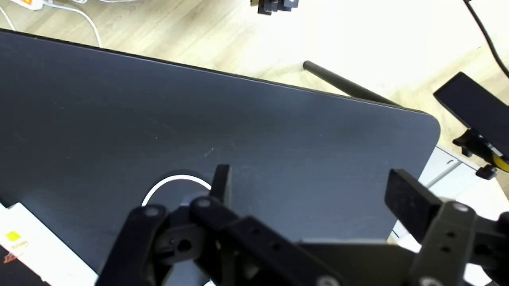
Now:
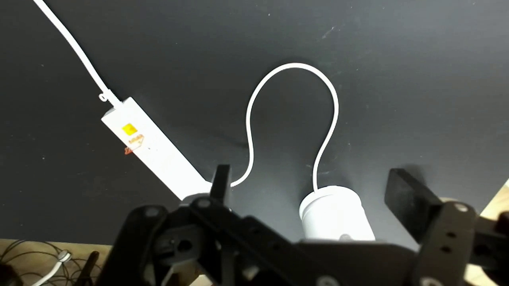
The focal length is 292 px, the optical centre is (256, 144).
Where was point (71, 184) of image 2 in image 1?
out of view
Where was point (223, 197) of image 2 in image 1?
on the gripper
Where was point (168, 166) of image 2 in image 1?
[55, 268]
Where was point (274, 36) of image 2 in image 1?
[161, 154]
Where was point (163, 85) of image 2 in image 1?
[54, 192]
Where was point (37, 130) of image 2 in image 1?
out of view
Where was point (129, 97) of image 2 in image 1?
[17, 203]
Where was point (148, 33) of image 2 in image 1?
[40, 149]
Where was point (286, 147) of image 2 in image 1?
hidden
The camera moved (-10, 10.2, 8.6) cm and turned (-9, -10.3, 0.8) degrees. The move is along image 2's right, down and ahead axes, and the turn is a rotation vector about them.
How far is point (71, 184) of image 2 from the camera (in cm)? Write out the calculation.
Match in image 1: out of view, so can't triangulate
Estimated depth: about 60.6 cm
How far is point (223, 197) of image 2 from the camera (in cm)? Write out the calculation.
Match in image 1: it moves with the camera, so can't triangulate
Estimated depth: about 12.7 cm
